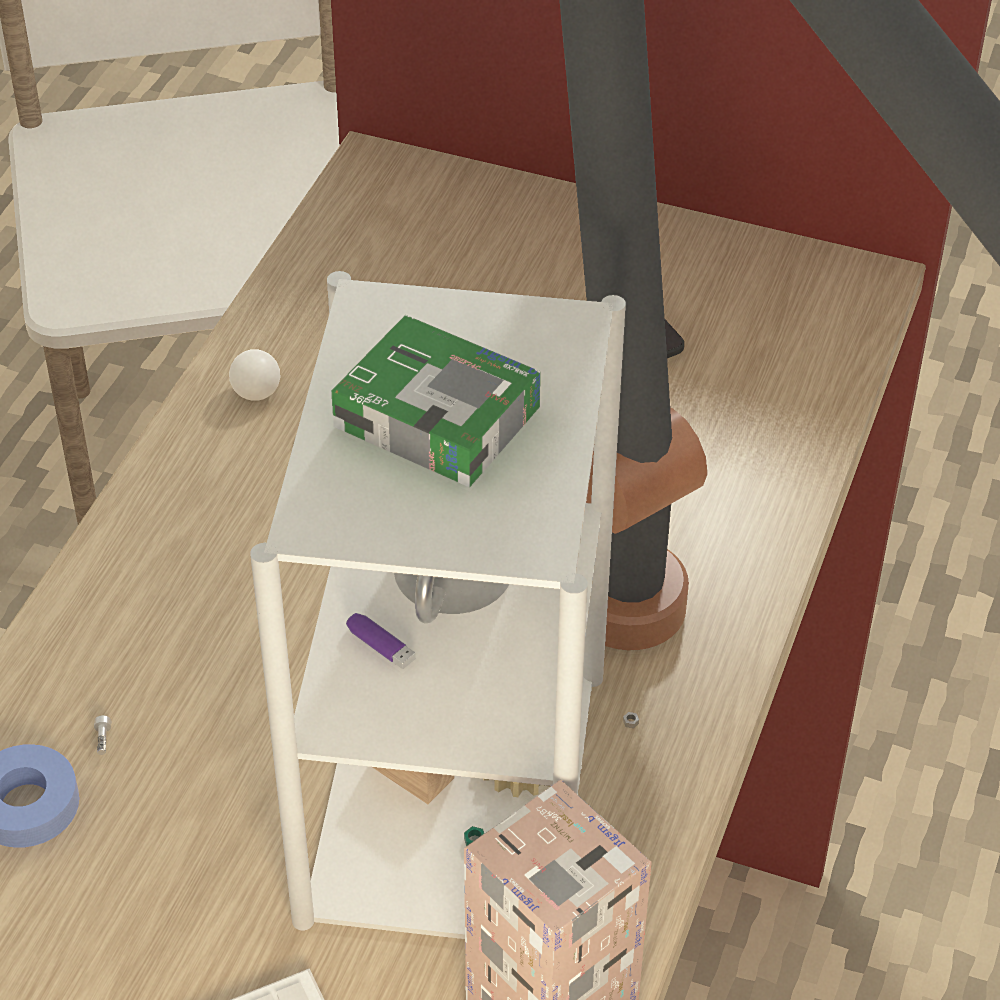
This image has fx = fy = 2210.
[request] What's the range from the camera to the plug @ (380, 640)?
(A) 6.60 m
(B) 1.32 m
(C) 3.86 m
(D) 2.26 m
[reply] B
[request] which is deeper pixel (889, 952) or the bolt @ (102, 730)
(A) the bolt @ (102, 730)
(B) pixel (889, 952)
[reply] B
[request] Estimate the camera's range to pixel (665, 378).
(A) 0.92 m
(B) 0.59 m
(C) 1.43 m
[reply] C
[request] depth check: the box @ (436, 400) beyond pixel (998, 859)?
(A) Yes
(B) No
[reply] B
